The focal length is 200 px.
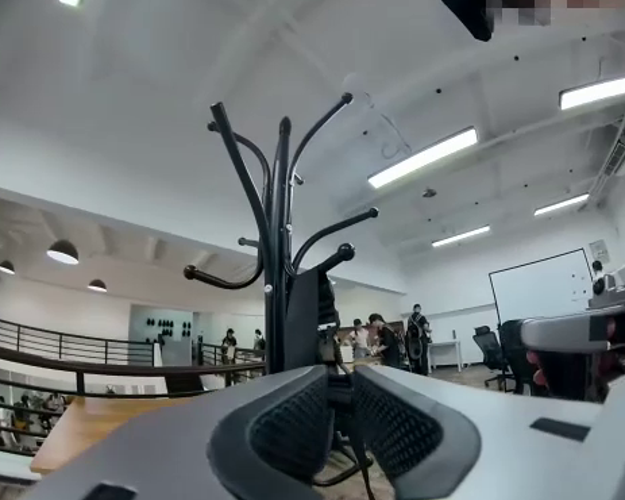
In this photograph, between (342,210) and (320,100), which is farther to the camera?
(342,210)

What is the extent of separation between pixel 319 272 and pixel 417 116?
297.2 centimetres

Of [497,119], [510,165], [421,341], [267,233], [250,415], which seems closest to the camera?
[250,415]

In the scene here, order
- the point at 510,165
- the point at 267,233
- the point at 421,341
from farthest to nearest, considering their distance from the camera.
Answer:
the point at 421,341
the point at 510,165
the point at 267,233

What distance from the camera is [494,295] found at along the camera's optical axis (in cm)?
170.0

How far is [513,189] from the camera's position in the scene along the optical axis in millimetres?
2869

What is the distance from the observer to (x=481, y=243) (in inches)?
161.35

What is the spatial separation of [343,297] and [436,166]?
411.5 centimetres

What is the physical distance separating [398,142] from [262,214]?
10.006 ft

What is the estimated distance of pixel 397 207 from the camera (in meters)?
3.871

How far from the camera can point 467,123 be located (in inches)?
83.22

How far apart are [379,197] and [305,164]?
1524 millimetres

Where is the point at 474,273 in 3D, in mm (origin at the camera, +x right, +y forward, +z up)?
(3959, 4047, -530)

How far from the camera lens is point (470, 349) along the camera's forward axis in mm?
3730

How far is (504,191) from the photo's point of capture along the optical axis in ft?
9.749

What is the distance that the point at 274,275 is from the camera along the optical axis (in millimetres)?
283

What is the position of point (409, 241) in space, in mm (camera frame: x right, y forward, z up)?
(2538, 4968, 260)

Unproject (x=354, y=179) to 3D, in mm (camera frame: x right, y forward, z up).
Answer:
(685, 3321, 1211)

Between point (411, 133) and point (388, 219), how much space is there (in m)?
2.078

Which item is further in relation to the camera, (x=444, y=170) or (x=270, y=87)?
(x=444, y=170)

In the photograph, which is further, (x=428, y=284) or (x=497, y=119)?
(x=428, y=284)

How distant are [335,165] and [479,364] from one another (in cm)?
544.4

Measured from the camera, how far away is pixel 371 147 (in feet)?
9.012
